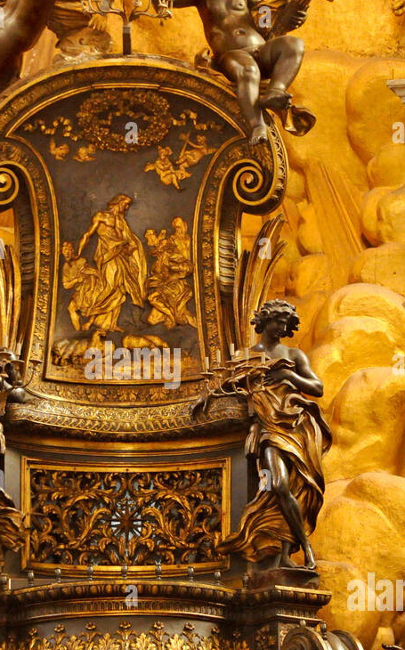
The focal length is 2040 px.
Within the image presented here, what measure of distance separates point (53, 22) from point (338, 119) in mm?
2154

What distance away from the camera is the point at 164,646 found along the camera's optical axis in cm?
1071

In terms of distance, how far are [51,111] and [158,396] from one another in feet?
6.12

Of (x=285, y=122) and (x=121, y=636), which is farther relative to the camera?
(x=285, y=122)

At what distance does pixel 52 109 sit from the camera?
12.4 metres

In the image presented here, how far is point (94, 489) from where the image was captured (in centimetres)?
1178

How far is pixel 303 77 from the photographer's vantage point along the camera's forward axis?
14016mm

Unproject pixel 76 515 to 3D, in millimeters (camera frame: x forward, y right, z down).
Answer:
(11706, -721, 1098)

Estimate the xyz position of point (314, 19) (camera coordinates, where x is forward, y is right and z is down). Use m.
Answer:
(14.27, 0.77, -2.11)

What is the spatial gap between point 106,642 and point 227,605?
71 cm

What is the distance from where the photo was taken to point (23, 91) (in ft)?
40.5

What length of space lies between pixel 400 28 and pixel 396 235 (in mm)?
1688

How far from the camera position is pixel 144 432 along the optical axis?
11839 millimetres

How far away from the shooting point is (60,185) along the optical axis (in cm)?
1243

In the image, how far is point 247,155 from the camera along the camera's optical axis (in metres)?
12.3

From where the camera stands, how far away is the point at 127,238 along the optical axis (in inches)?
489

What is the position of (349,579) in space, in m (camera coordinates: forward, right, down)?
(12.34, 0.89, 1.54)

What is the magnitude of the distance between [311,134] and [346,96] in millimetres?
347

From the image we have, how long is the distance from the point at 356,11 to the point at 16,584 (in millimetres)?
5125
